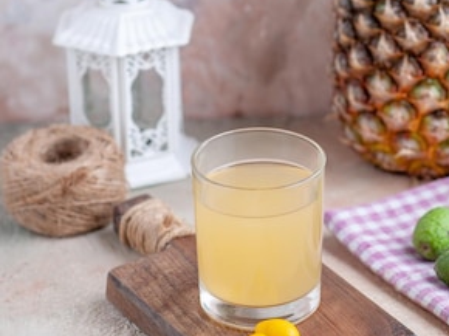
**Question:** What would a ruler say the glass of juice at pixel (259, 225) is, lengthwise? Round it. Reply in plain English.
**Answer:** The object referred to as the glass of juice at pixel (259, 225) is roughly 0.09 meters long.

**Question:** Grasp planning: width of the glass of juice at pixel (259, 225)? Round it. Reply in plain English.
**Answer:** The breadth of the glass of juice at pixel (259, 225) is about 0.06 meters.

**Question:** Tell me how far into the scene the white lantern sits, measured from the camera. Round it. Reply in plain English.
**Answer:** The camera is separated from the white lantern by 0.99 meters.

